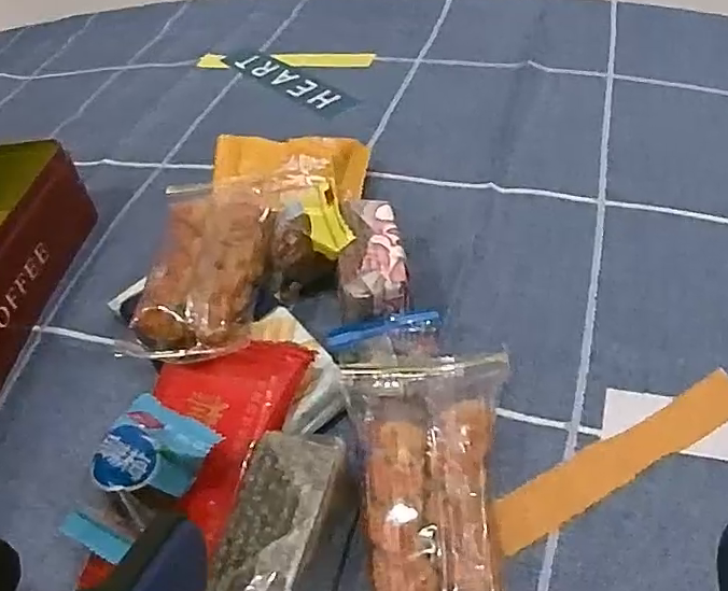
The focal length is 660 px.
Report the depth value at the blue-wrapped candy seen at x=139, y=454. 18.6 cm from the camera.
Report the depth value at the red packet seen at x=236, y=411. 21.3 cm from the camera.
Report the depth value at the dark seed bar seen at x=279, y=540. 17.3 cm from the camera.
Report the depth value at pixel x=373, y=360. 23.0 cm from the camera.
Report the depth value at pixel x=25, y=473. 24.4 cm from the camera.
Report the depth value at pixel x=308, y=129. 37.4 cm from the camera.
